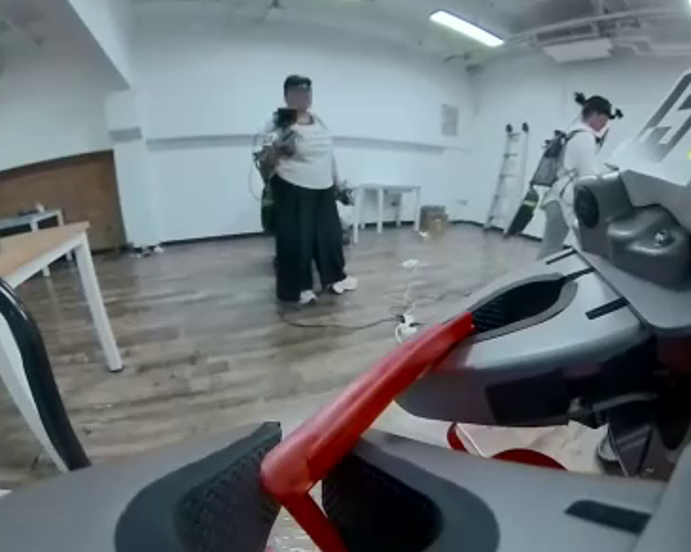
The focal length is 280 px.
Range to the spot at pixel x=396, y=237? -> 4.49 m
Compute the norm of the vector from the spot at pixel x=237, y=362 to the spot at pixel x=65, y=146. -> 4.09 m
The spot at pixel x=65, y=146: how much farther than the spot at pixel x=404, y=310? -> 0.54 m
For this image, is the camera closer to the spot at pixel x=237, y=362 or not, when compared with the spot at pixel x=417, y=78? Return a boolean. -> true
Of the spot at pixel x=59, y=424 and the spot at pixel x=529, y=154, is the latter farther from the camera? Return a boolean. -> true
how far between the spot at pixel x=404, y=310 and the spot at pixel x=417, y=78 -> 4.67 m
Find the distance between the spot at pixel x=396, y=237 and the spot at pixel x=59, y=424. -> 4.51 m
